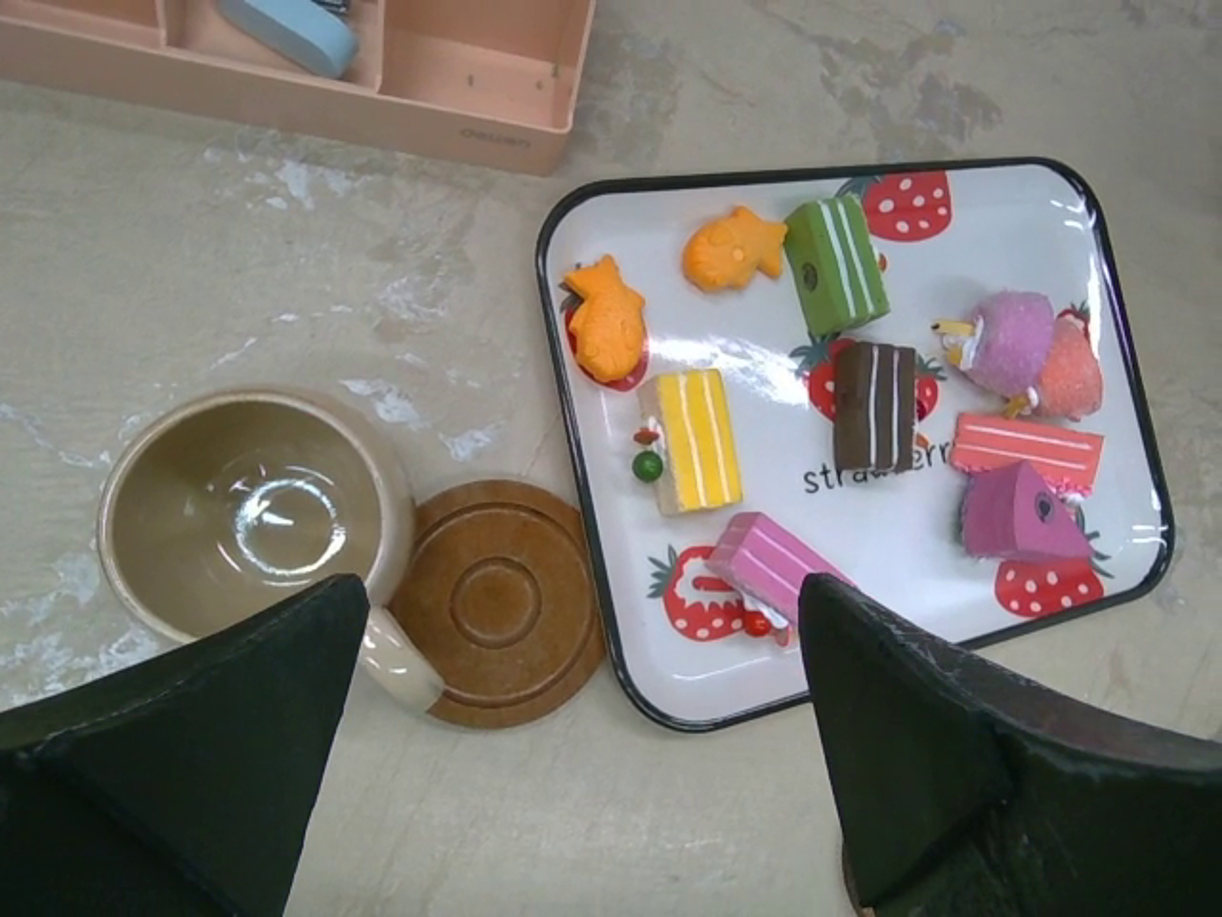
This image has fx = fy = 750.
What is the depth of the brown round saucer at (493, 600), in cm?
33.1
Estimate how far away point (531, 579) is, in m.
0.338
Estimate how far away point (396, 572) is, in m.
0.259
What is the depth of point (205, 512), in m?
0.289
